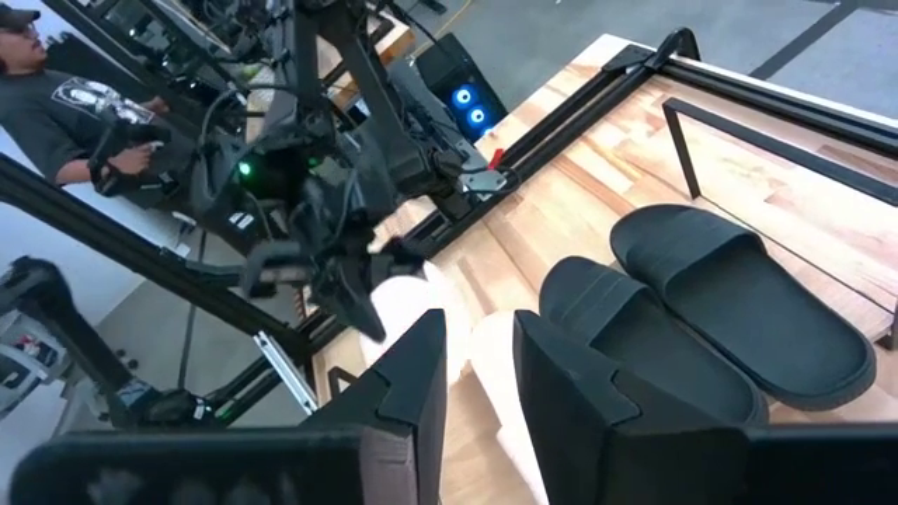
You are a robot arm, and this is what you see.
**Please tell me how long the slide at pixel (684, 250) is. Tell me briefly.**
Maybe 22.8 centimeters.

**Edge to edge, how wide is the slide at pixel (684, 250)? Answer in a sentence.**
I'd say 8.6 centimeters.

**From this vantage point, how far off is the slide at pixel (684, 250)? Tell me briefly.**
Roughly 39.2 centimeters.

